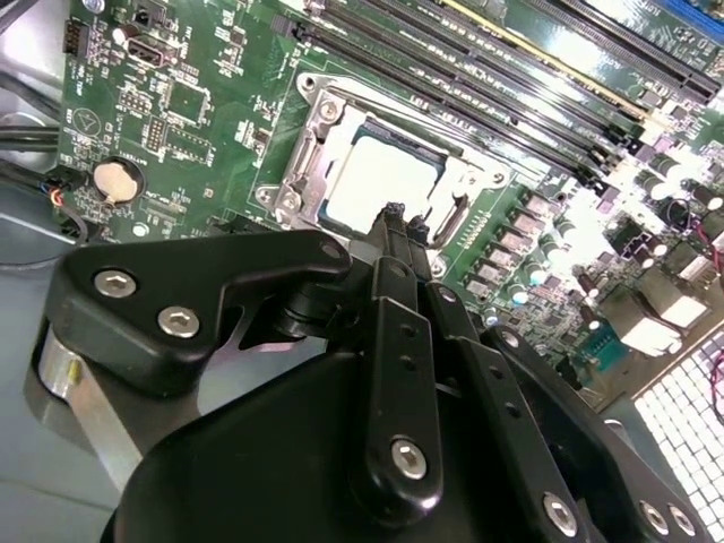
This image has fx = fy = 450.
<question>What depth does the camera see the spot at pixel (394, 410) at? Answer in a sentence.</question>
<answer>From where the picture was taken, the spot at pixel (394, 410) is about 6.9 cm away.</answer>
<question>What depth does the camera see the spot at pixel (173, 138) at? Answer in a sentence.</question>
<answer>From where the picture was taken, the spot at pixel (173, 138) is about 20.2 cm away.</answer>
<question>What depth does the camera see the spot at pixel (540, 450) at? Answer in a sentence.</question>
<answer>From where the picture was taken, the spot at pixel (540, 450) is about 7.5 cm away.</answer>
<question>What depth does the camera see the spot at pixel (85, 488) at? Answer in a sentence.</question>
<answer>From where the picture was taken, the spot at pixel (85, 488) is about 14.7 cm away.</answer>
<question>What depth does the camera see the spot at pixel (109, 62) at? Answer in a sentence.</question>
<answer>From where the picture was taken, the spot at pixel (109, 62) is about 18.6 cm away.</answer>
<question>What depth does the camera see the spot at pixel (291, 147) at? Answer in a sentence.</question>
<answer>From where the picture was taken, the spot at pixel (291, 147) is about 20.2 cm away.</answer>
